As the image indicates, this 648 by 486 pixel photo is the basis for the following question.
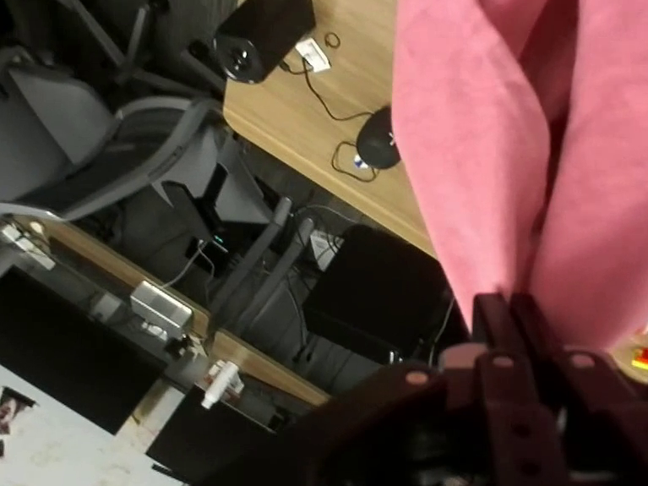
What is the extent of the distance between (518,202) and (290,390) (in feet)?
9.19

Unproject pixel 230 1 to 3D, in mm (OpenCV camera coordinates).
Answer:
(-327, -861, 2274)

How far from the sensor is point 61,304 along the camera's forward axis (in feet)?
10.07

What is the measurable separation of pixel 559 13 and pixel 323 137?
3.970ft

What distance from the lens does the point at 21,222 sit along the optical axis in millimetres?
3017

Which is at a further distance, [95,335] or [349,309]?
[95,335]

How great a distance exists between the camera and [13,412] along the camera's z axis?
303.5 centimetres

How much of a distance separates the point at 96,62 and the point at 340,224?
133.0 centimetres

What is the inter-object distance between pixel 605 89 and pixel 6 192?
2776mm

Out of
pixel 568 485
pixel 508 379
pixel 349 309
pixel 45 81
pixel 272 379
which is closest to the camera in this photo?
pixel 568 485

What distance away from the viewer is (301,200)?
3.08 m

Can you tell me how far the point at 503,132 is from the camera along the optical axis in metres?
0.16

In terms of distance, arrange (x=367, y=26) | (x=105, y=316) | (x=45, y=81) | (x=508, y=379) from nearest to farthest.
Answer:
(x=508, y=379) → (x=367, y=26) → (x=45, y=81) → (x=105, y=316)

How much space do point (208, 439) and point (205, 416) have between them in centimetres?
11.1

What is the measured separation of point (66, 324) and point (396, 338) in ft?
5.14

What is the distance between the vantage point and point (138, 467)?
9.934 feet

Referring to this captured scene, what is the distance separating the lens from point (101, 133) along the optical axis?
2.46 m

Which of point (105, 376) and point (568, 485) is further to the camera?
point (105, 376)

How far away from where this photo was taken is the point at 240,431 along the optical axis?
302.7 centimetres

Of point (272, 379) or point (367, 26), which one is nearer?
point (367, 26)

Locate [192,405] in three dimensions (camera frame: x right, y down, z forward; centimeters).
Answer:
(-61.6, 77.1, 302.3)

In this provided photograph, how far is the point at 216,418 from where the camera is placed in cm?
302.4

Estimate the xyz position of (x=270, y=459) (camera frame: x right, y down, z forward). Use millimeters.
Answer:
(-8, 34, 97)
